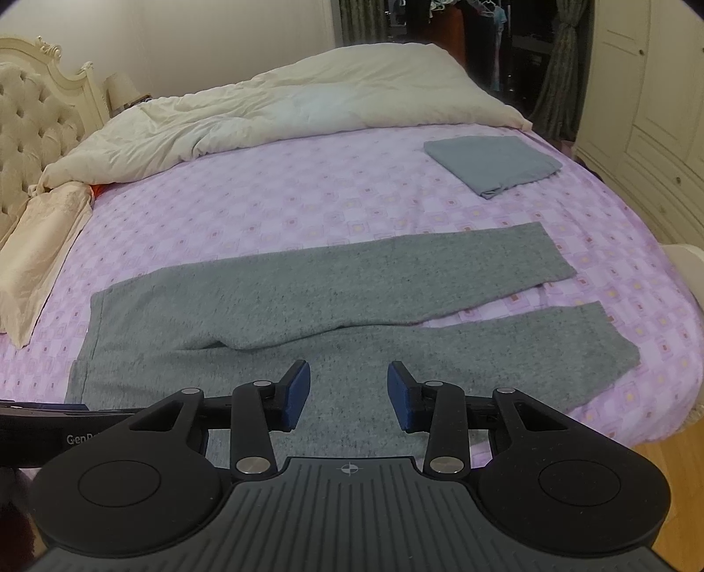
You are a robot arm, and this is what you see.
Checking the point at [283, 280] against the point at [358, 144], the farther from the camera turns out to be the point at [358, 144].
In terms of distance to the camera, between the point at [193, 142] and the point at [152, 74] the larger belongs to the point at [152, 74].
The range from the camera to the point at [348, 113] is 33.2in.
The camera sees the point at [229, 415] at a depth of 3.2in.
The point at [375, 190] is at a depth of 24.7in.
